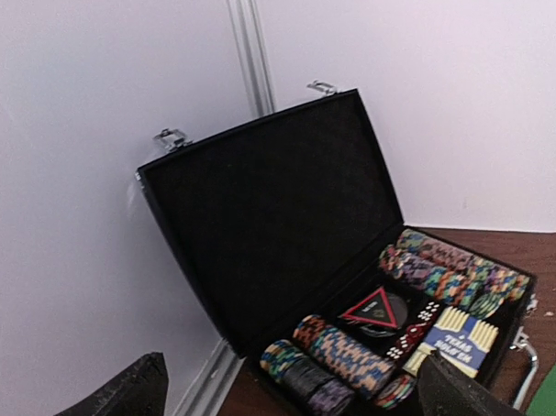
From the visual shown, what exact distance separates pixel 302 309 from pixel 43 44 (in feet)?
1.11

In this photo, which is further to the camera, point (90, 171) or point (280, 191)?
point (280, 191)

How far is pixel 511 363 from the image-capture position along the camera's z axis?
0.746 ft

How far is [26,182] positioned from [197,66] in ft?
0.75

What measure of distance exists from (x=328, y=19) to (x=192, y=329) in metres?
0.43

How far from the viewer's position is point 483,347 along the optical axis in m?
0.23

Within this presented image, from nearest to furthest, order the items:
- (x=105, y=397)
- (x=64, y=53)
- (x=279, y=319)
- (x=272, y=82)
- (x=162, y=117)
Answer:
(x=105, y=397) → (x=64, y=53) → (x=162, y=117) → (x=279, y=319) → (x=272, y=82)

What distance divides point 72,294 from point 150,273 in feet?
0.30

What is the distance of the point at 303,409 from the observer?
0.750 feet

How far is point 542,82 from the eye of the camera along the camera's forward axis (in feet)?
0.94

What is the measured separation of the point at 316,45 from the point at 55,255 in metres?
0.39

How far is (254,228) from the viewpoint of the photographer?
303 mm

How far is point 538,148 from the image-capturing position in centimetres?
33.2

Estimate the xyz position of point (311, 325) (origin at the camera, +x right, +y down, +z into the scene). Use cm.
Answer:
(3.3, 11.8, 29.2)

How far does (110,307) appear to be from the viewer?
242 mm

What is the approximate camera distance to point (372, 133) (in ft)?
1.29

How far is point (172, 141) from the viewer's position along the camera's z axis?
0.28m

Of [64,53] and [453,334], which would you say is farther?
[453,334]

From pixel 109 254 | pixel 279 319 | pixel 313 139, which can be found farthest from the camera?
pixel 313 139

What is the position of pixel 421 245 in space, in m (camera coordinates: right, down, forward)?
(0.183, 0.047, 0.363)

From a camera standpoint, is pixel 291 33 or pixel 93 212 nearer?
pixel 93 212

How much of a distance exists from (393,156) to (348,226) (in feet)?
0.48

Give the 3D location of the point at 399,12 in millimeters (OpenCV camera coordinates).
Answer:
(153, -254, 322)
